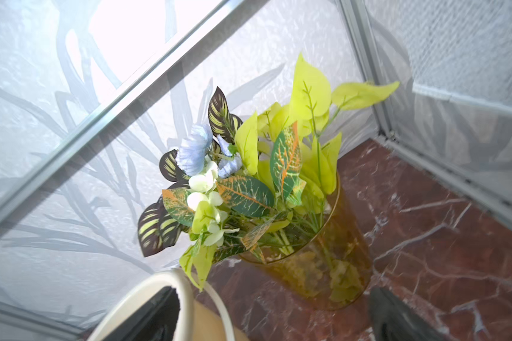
what sideways move puts the gripper in line with the plant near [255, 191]? (in cm) Roughly is fine.
Answer:
2 to the left
How far in the gripper's pointing direction does the plant lie beyond the fingertips? (in cm) Roughly is fine. Digits only.
Answer:
14
